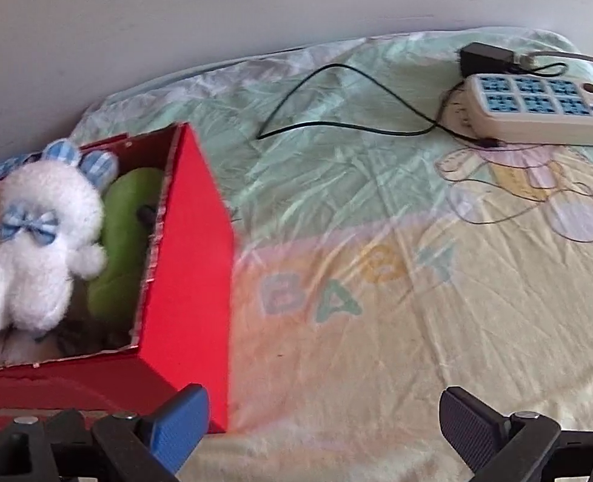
Can you tell how far pixel [136, 298] is from the camera?
(A) 502 mm
(B) 263 mm
(C) 955 mm
B
Depth reading at pixel [244, 310]?
(A) 365 mm
(B) 179 mm
A
Which object lies further away from the lens, pixel [80, 449] or pixel [1, 50]?
(A) pixel [1, 50]
(B) pixel [80, 449]
A
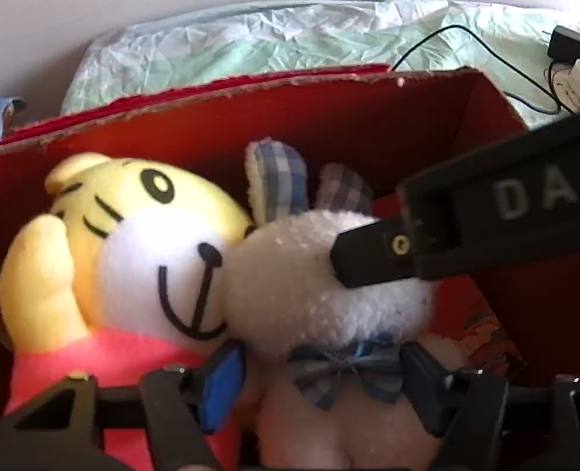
Can you tell how far pixel [431, 413] is from the camera?
(A) 46 mm
(B) 101 mm
B
Depth reading at pixel [203, 28]?
(A) 252 mm
(B) 825 mm
(C) 456 mm
(D) 140 mm
C
Which object lies further away from the lens, pixel [366, 278] or pixel [468, 262]?
(A) pixel [468, 262]
(B) pixel [366, 278]
B
